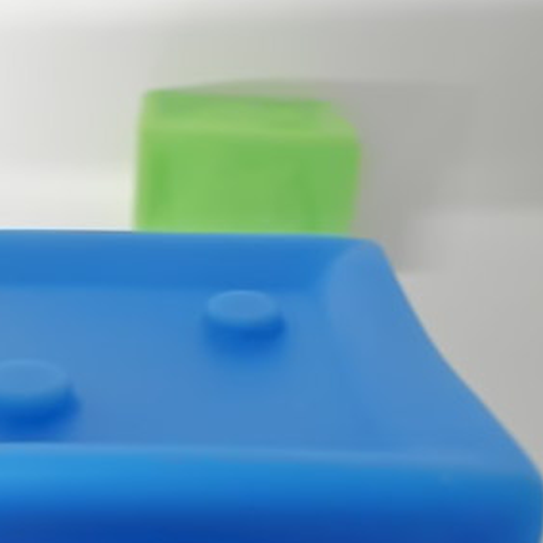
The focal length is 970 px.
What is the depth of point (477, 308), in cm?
29.3
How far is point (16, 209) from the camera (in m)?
0.285
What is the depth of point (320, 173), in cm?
23.0
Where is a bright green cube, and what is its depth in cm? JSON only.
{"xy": [230, 163], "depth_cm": 23.0}
